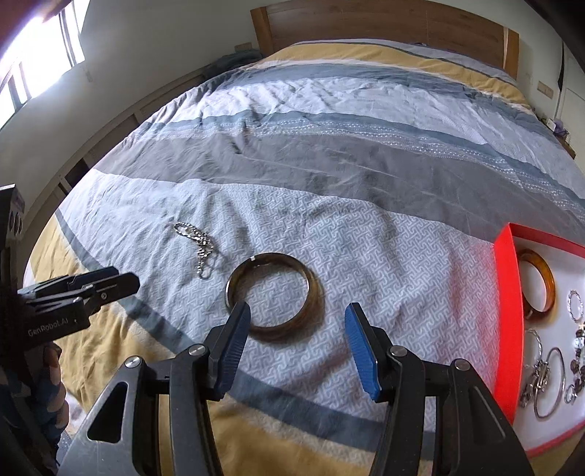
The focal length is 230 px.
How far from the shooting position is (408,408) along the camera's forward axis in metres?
0.048

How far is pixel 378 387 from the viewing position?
0.064 m

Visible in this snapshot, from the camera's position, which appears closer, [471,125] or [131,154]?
[471,125]

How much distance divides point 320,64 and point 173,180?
0.882m

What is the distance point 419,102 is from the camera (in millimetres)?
407

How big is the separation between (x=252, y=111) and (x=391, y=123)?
308mm

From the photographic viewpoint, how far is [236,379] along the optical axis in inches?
5.68

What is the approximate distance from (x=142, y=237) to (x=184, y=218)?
7.2cm

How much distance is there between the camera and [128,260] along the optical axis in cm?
23.3

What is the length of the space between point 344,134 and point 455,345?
32.0 cm

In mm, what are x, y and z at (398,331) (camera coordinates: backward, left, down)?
(-149, -76, 62)

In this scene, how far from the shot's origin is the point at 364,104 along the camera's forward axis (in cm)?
40.6

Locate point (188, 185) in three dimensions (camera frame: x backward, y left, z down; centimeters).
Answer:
(-29.6, 16.2, -9.5)

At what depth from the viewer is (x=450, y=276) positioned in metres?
0.161

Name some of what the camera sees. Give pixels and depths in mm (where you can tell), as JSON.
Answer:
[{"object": "red tray", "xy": [506, 322]}, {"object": "bed", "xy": [329, 164], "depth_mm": 270}, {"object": "window", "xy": [33, 55]}, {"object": "amber bangle", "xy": [538, 289]}, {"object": "wooden headboard", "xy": [384, 26]}]

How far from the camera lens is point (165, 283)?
20.4 cm

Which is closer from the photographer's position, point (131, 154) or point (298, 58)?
point (131, 154)
